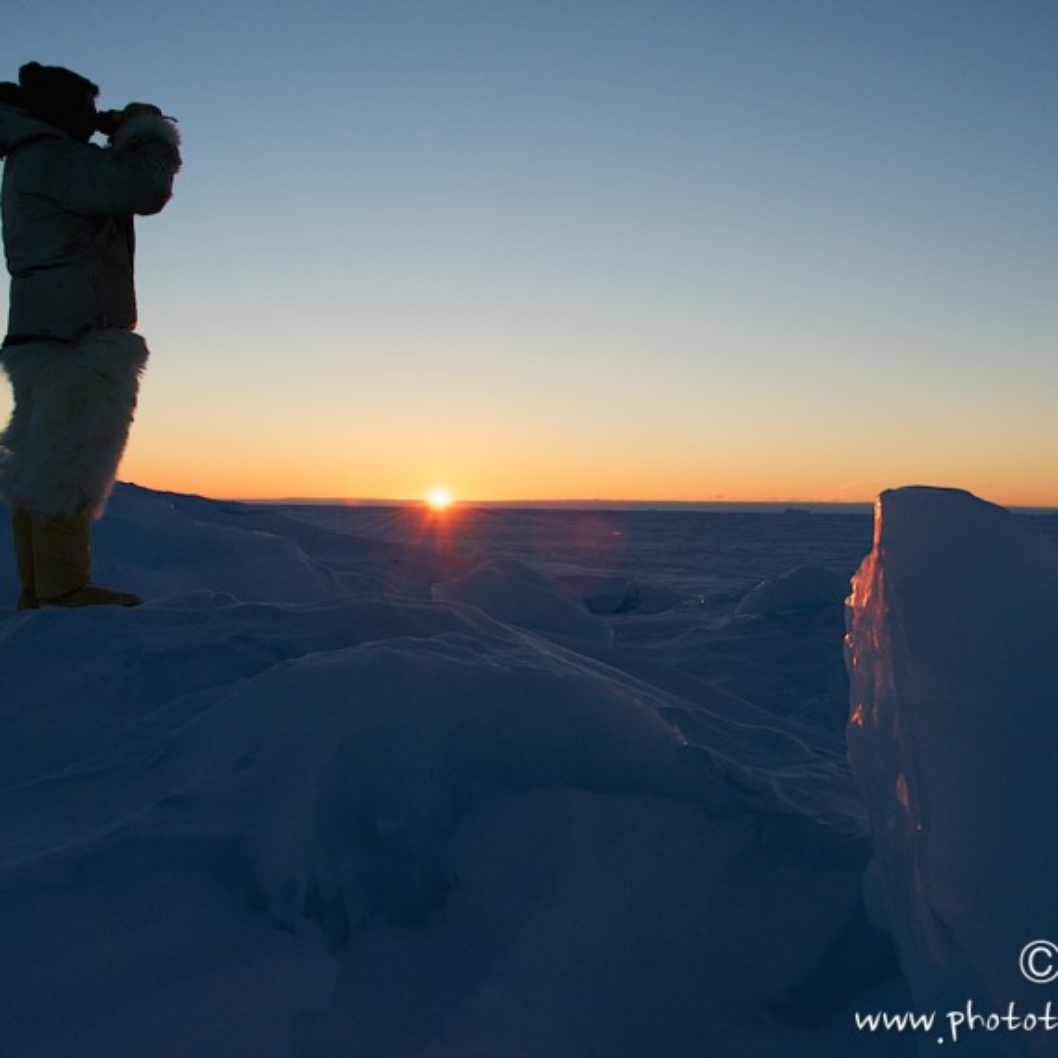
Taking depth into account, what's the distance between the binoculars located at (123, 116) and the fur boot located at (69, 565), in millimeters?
1416

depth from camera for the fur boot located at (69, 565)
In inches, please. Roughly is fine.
165

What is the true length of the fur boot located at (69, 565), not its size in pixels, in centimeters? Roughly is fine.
33

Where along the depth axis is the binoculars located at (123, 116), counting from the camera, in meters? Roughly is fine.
4.25

